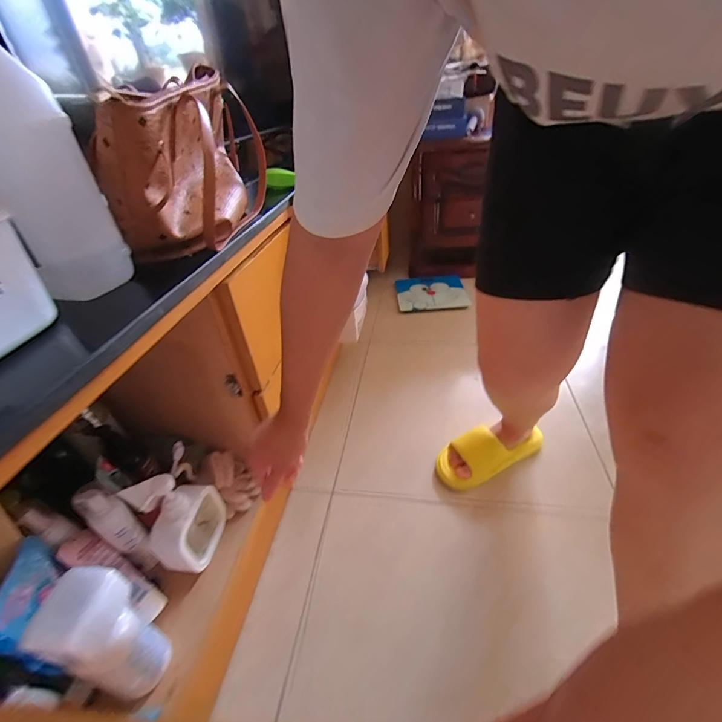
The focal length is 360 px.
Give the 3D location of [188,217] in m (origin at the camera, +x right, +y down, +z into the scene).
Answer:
(-0.224, -0.186, 0.471)

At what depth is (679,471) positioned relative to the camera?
32.3 centimetres

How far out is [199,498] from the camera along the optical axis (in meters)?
0.575

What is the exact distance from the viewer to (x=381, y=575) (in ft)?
2.324

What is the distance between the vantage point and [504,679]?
0.560 m

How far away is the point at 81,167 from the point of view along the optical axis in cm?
40.4

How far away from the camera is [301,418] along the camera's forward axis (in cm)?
46.5

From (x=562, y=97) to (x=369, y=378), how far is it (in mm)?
987

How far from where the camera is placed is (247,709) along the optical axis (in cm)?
53.7

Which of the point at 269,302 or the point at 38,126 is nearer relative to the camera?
the point at 38,126

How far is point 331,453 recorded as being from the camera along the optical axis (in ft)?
2.998

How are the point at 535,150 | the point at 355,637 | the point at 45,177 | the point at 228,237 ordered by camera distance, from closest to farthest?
1. the point at 45,177
2. the point at 535,150
3. the point at 228,237
4. the point at 355,637

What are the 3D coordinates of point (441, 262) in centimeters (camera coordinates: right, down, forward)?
(35.0, -43.2, 158.7)

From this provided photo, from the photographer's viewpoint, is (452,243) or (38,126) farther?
(452,243)

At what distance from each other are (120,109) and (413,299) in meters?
1.223

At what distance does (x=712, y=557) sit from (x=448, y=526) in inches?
19.55

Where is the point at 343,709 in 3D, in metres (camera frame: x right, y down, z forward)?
(-0.026, 0.525, 0.547)

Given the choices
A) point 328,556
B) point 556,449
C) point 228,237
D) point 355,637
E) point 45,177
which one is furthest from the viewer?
point 556,449

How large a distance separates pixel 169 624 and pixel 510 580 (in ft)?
1.913

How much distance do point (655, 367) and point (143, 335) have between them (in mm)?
499

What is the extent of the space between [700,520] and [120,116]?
650mm

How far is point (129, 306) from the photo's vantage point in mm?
424

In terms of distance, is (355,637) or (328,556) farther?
(328,556)
